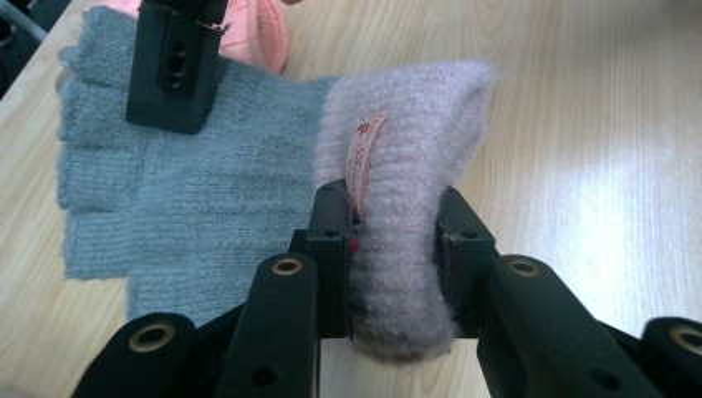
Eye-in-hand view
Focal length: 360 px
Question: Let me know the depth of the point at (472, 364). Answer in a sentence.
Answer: It's 0.17 m away.

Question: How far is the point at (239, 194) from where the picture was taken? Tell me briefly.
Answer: 0.17 m from the camera.

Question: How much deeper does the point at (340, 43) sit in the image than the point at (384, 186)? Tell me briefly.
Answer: Looks like 0.19 m.

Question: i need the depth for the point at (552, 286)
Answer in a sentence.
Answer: The depth is 0.06 m.

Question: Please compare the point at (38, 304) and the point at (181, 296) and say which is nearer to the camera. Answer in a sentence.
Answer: I'd say the point at (181, 296).

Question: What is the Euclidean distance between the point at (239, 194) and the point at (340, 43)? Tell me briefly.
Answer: approx 0.17 m

